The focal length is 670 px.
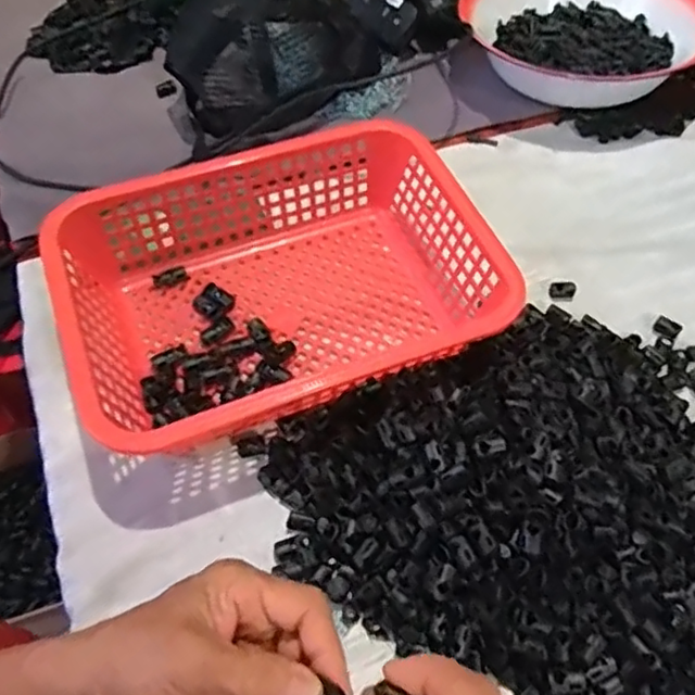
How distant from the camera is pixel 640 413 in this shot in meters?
0.455

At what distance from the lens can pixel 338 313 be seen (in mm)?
534

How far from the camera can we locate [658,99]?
683 mm

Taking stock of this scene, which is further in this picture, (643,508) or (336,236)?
(336,236)

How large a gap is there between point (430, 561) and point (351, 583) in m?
0.051

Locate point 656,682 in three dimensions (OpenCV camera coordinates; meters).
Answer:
(0.173, 0.188, 0.373)

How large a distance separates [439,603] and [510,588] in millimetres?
42

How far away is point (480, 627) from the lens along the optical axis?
379mm

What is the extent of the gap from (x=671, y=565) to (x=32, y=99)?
2.248ft

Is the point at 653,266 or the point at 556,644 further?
the point at 653,266

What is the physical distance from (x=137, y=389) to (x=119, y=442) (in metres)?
0.101

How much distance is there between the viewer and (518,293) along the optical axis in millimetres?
454

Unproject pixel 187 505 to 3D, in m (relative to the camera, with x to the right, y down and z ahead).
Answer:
(-0.107, 0.106, 0.446)

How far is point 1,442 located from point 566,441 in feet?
2.245

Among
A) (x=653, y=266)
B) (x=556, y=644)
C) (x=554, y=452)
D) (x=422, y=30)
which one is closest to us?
(x=556, y=644)

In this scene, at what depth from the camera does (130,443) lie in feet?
1.264

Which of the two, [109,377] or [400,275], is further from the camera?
[400,275]

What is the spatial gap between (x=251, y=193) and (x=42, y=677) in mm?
370

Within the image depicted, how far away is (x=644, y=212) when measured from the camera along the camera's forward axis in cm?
60.4

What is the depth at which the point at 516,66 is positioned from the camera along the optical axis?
0.682 meters

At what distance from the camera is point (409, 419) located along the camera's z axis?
435mm

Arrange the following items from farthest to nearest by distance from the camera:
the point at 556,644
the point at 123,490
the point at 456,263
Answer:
the point at 456,263 > the point at 123,490 > the point at 556,644

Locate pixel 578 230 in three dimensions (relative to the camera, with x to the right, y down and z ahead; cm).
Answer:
(20.3, -10.3, 58.6)
